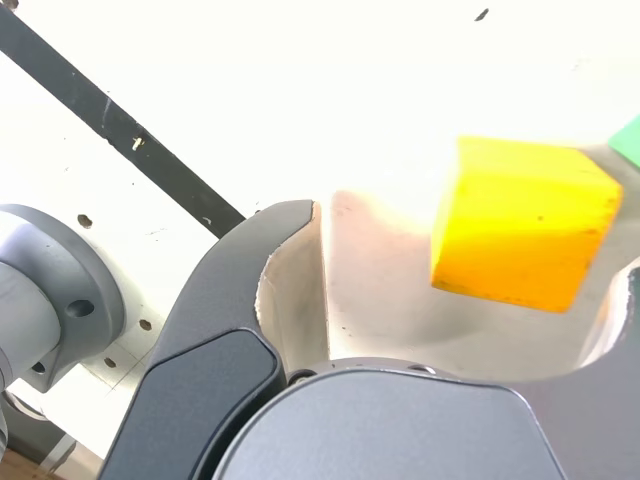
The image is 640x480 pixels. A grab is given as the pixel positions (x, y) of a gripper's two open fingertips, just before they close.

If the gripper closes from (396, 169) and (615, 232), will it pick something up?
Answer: Yes

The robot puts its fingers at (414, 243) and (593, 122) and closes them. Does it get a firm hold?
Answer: Yes

